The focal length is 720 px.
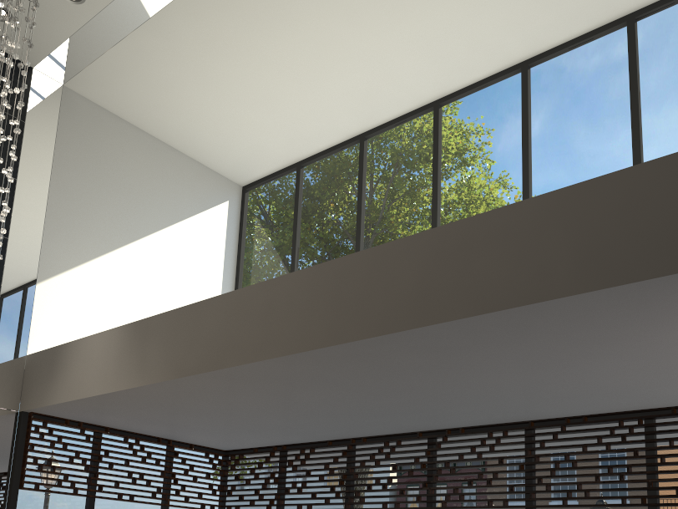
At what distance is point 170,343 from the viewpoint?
4784mm

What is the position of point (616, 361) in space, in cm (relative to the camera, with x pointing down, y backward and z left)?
(57, -389, -149)

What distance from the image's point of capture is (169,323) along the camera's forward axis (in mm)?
4867

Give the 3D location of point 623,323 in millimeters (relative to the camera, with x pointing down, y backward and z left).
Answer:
(318, -3349, -1297)

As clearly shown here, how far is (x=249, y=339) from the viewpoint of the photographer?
4.28 m

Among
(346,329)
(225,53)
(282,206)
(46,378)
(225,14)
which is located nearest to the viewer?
(346,329)

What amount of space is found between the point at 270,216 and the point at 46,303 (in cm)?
279

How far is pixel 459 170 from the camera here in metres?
6.77

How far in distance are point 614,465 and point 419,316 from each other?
229 centimetres

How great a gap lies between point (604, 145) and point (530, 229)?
2.95 m

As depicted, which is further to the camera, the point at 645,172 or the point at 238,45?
the point at 238,45

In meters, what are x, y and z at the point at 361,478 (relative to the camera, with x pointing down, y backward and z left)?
(1.95, -6.12, -0.21)

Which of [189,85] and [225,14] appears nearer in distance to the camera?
[225,14]

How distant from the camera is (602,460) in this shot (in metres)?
4.90

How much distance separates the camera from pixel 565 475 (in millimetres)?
5011

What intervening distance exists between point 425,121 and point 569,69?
1.38 metres

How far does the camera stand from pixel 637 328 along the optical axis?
11.1 ft

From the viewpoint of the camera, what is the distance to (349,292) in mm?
3887

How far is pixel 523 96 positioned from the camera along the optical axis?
6575 mm

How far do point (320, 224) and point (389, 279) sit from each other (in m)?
4.03

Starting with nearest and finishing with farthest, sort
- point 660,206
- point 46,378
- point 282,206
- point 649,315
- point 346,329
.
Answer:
point 660,206 → point 649,315 → point 346,329 → point 46,378 → point 282,206

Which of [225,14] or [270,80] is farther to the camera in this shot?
[270,80]

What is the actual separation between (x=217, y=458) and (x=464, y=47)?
448 cm
